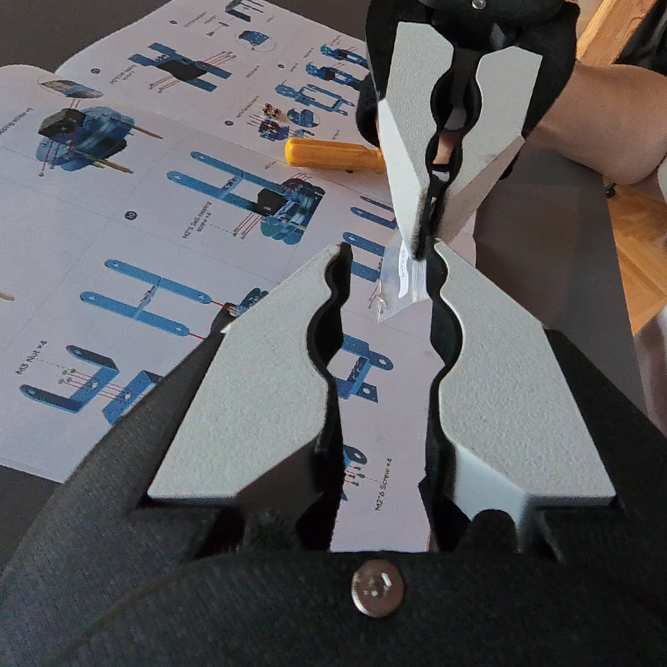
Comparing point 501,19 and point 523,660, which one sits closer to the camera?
point 523,660

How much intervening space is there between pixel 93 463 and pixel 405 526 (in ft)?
0.472

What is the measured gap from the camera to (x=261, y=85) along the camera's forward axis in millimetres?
322

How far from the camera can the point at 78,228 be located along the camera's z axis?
22.0 centimetres

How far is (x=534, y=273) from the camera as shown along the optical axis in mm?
278

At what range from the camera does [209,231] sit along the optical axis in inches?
9.09

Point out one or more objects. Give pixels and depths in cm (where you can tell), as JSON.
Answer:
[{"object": "small clear plastic bag", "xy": [397, 284]}, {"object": "printed instruction sheet", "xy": [97, 242], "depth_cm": 21.9}, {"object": "yellow-handled screwdriver", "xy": [333, 154], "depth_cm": 27.4}]

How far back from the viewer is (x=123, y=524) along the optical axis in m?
0.068

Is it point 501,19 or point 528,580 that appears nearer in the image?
point 528,580

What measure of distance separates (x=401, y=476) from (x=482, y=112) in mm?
157

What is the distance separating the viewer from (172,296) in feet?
0.705

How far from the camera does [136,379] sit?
0.649ft

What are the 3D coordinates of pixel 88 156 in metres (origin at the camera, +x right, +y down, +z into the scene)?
(-0.124, -0.094, 0.235)

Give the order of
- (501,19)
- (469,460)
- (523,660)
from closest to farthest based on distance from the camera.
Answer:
(523,660) → (469,460) → (501,19)

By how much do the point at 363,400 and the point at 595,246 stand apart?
0.765 ft

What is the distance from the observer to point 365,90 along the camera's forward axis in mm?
188

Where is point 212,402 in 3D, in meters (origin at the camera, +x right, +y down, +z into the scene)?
(-0.021, 0.012, 0.084)
